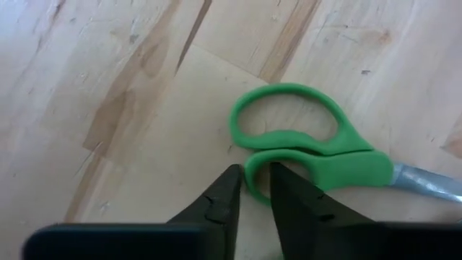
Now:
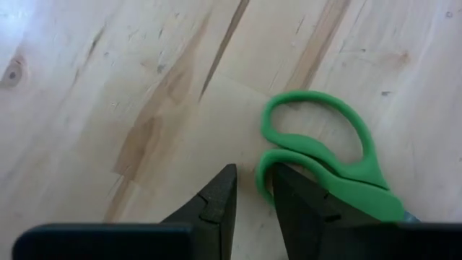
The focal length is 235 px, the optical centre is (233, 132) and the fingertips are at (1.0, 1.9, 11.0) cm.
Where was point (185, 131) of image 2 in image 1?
[160, 107]
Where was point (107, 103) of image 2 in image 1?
[75, 74]
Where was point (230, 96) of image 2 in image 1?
[208, 70]
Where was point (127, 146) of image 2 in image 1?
[98, 120]
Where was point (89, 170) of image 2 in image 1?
[56, 146]
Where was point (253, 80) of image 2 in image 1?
[231, 54]
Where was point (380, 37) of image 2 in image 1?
[363, 13]
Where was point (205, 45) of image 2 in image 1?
[181, 15]
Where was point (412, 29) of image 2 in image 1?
[396, 5]
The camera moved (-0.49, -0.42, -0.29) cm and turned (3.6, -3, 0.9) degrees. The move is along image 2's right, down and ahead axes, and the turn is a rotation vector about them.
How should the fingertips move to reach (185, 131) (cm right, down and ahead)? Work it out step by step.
Same point in image 1: (160, 107)
Lens distortion: small
With the camera's turn undone = (160, 107) rotated by (-3.6, 3, -0.9) degrees = (173, 123)
Shift in x = 173 - 185 = -12 px
Pixels from centre = 173 - 233 = -60 px
Depth = (focal length * move right - pixels from centre * move ahead) / shift = (235 * (-0.49) - (-60) * (-0.29)) / (-12) = (-115.15 - 17.4) / (-12) = -132.55 / (-12) = 11.0 cm
Right of the camera = (x - centre x) * depth / focal length = (185 - 233) * 11.0 / 235 = -2.2 cm
Down from the camera = (y - centre y) * depth / focal length = (131 - 132) * 11.0 / 235 = 0.0 cm
Offset = (right, down, depth) - fingertips = (-2.2, 0.0, 11.0) - (1.0, 1.9, 11.0) = (-3.2, -1.9, 0.0) cm
Between the fingers? no
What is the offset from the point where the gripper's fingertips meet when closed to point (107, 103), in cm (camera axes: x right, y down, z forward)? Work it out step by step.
Same point in image 1: (75, 74)
Lens distortion: small
With the camera's turn undone = (75, 74) rotated by (-3.6, 3, -0.9) degrees = (93, 93)
Shift in x = 93 - 107 = -14 px
Pixels from centre = 93 - 233 = -140 px
Depth = (focal length * move right - pixels from centre * move ahead) / shift = (235 * (-0.49) - (-140) * (-0.29)) / (-14) = (-115.15 - 40.6) / (-14) = -155.75 / (-14) = 11.1 cm
Right of the camera = (x - centre x) * depth / focal length = (107 - 233) * 11.1 / 235 = -6.0 cm
Down from the camera = (y - centre y) * depth / focal length = (103 - 132) * 11.1 / 235 = -1.4 cm
Offset = (right, down, depth) - fingertips = (-6.0, -1.4, 11.1) - (1.0, 1.9, 11.0) = (-7.0, -3.3, 0.1) cm
Between the fingers? no
